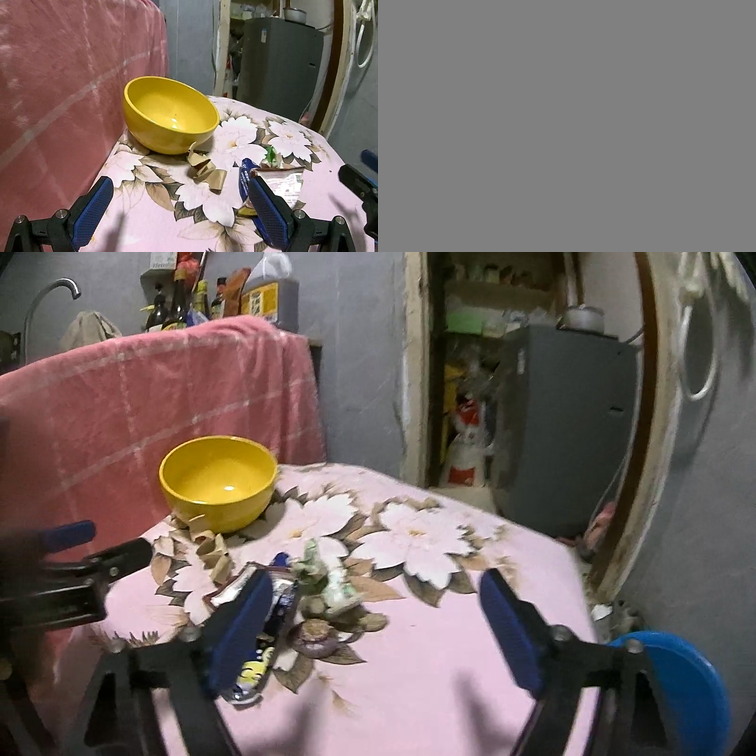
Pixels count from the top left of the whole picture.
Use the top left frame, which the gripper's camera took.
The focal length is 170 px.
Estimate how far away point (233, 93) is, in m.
1.592
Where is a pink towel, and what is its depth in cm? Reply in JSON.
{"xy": [40, 69], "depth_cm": 9.0}
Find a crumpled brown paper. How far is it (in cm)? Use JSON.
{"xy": [207, 171], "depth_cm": 19.3}
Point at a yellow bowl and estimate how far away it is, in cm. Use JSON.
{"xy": [170, 116], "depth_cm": 29.5}
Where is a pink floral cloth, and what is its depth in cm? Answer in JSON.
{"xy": [150, 248], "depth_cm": 12.2}
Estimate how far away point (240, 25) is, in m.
1.377
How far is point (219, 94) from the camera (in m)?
0.704
